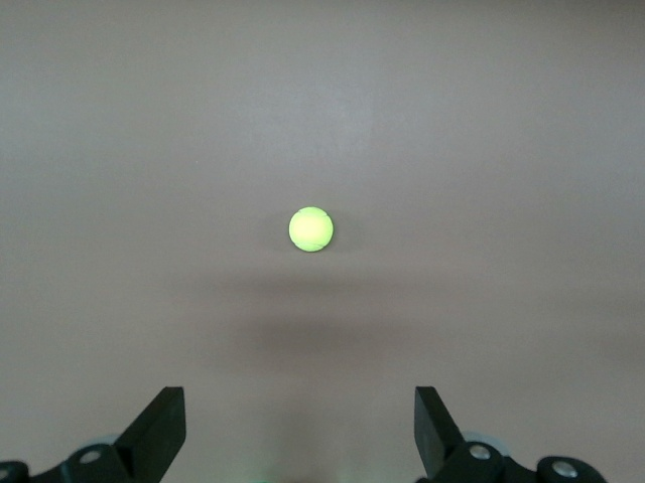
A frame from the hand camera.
how much distance between gripper fingers and the yellow-green tennis ball
A rough figure will do. -> 41 cm.
